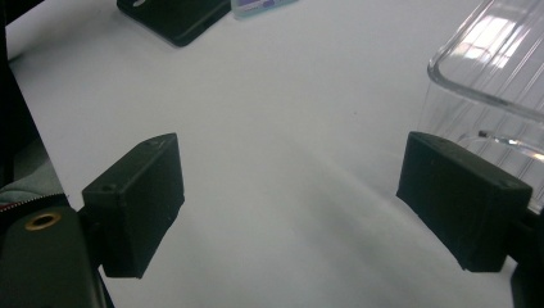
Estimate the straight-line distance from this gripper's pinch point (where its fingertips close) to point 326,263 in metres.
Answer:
0.061

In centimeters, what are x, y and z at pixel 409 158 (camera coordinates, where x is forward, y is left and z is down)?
(9.4, -4.7, 0.2)

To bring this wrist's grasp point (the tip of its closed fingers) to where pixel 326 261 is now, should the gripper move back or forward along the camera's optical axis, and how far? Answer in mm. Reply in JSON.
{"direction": "forward", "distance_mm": 30}

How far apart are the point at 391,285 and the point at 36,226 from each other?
13.6 cm

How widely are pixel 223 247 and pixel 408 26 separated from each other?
208 millimetres

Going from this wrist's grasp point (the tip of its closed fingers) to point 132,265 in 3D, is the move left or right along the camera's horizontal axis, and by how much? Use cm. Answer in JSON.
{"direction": "left", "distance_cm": 4.4}

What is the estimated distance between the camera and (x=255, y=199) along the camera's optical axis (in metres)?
0.172

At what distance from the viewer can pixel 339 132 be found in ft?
0.590

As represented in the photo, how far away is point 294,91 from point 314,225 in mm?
102

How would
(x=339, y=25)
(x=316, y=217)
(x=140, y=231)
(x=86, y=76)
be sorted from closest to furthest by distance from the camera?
(x=140, y=231) < (x=316, y=217) < (x=339, y=25) < (x=86, y=76)

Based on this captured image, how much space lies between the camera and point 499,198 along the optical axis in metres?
0.065

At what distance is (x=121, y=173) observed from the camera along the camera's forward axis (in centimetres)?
7.2

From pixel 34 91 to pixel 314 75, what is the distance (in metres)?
0.324

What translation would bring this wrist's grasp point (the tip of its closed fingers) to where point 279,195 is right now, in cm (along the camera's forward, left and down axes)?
(5.7, 0.4, 1.9)

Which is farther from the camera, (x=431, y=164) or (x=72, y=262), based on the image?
(x=431, y=164)

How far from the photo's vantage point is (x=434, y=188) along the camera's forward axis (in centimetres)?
8.4

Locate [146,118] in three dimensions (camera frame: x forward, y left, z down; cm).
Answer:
(23.8, 10.7, -3.0)

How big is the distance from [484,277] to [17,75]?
500mm

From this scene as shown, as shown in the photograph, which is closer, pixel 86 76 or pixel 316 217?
pixel 316 217

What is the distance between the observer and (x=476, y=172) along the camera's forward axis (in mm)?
70

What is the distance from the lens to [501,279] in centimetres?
11.9

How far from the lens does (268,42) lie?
0.809ft

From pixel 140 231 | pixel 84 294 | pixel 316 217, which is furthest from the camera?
pixel 316 217

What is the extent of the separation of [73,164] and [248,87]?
0.161 metres

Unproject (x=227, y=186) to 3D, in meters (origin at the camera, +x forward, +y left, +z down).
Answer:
(0.182, 0.029, 0.021)

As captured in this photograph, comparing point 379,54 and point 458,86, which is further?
point 379,54

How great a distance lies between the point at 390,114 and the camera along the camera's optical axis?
0.176m
